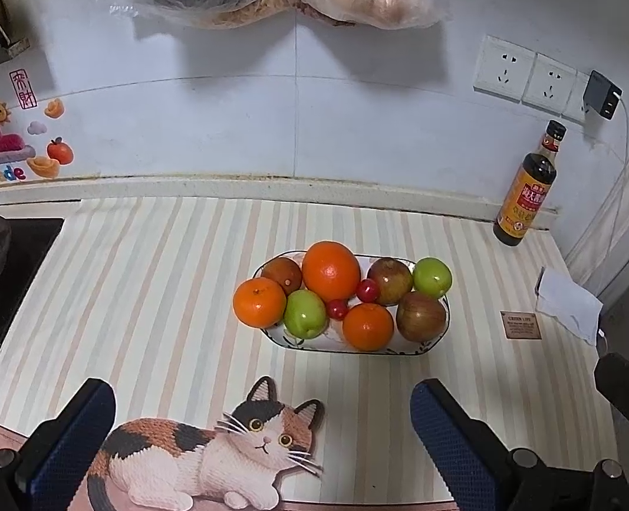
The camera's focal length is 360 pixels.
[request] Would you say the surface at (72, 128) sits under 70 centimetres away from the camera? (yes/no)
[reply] yes
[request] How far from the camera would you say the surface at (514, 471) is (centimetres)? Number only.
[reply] 6.5
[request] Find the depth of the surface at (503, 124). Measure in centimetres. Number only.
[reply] 50.2
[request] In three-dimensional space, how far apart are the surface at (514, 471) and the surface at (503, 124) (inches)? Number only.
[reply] 22.5
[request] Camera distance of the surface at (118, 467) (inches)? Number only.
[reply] 12.5
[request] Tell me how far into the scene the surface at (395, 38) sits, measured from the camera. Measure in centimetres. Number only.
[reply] 41.5
